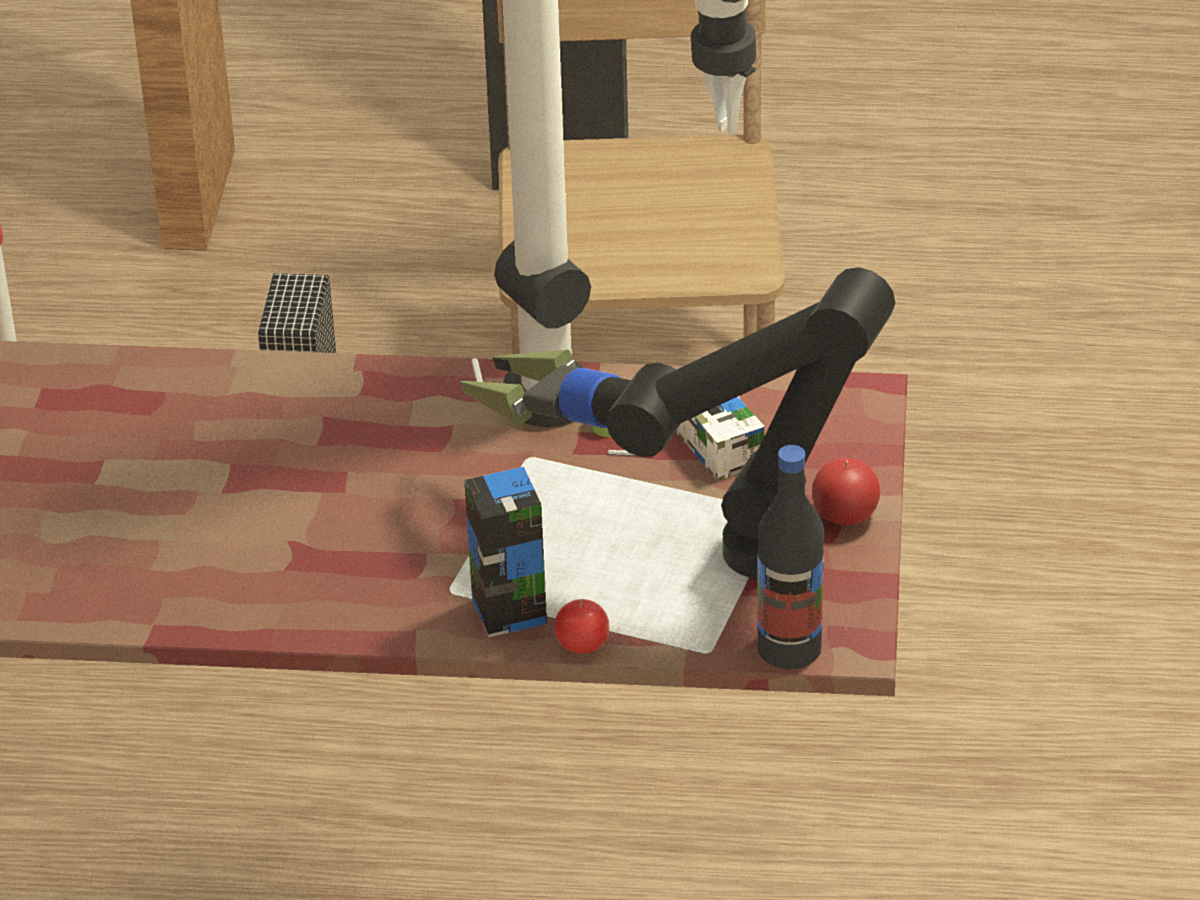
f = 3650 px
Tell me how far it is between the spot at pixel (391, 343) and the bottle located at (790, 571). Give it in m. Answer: It's about 2.16 m.
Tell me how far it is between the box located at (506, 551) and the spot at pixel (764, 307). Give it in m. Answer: It's about 1.44 m.
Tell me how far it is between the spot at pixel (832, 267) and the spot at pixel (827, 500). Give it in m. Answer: It's about 1.98 m.
